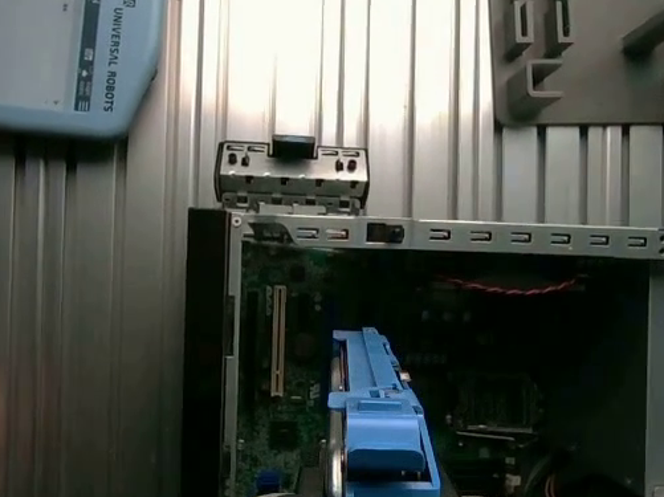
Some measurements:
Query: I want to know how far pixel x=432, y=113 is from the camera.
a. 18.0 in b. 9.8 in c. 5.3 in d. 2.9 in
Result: a. 18.0 in
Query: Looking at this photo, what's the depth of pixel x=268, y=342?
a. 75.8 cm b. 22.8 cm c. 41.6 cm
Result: c. 41.6 cm
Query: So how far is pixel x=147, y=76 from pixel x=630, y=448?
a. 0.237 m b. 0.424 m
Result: b. 0.424 m
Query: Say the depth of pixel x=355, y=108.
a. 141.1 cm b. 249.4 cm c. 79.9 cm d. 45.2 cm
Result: d. 45.2 cm
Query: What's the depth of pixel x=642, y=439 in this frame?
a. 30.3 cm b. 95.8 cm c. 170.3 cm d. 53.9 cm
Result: a. 30.3 cm
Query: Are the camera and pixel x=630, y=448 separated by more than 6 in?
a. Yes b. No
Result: a. Yes
